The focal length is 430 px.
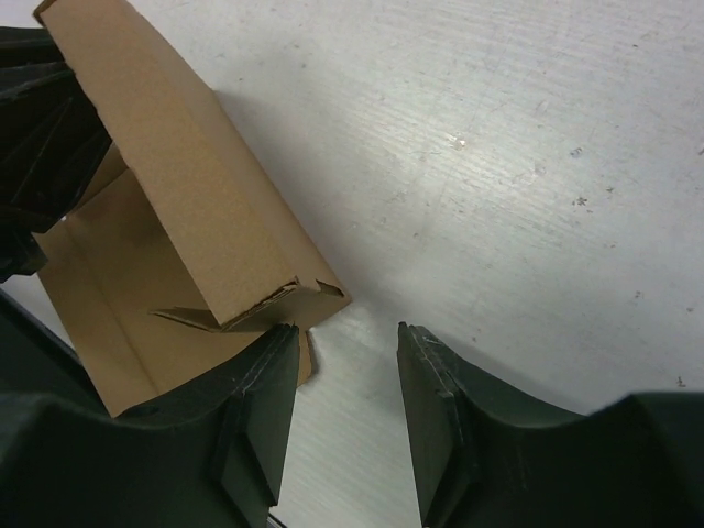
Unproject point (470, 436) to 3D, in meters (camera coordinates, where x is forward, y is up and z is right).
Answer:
(0.067, -0.027, 0.019)

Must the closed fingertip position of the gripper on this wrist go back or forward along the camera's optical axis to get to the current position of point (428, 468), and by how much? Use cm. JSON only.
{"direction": "back", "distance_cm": 4.7}

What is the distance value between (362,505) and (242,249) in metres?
0.140

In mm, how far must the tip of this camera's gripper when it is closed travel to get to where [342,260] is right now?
47

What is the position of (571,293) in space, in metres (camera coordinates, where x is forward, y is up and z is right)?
(0.159, -0.011, 0.082)

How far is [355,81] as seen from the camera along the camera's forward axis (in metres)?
0.189

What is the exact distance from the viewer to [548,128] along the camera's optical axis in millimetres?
161

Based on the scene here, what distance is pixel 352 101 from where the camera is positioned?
19.0 cm

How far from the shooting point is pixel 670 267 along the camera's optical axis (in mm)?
147

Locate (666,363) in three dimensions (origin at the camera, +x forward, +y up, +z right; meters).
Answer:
(0.148, -0.035, 0.109)

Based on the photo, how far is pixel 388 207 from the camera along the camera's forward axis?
7.25 inches

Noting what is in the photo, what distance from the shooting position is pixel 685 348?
0.146 meters

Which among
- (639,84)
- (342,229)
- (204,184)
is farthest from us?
(342,229)

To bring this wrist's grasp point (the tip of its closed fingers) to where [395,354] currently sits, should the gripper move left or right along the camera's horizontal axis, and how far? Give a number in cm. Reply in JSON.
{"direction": "right", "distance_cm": 2.2}

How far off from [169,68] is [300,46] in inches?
3.07

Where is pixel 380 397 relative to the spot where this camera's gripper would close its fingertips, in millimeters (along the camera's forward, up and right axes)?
(37, -39, 16)

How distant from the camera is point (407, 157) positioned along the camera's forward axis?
18.1cm

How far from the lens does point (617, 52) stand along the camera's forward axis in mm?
152

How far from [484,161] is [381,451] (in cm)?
12.9

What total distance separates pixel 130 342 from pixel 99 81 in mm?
121

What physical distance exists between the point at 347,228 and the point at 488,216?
6.0 centimetres

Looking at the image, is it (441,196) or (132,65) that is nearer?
(132,65)

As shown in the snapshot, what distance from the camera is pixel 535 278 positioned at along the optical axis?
163 millimetres

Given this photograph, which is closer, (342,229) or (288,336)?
(288,336)

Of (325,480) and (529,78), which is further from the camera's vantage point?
(325,480)

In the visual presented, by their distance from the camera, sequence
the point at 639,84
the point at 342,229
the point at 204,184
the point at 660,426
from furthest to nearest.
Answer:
the point at 342,229
the point at 639,84
the point at 204,184
the point at 660,426

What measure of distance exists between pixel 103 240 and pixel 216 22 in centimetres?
12.4
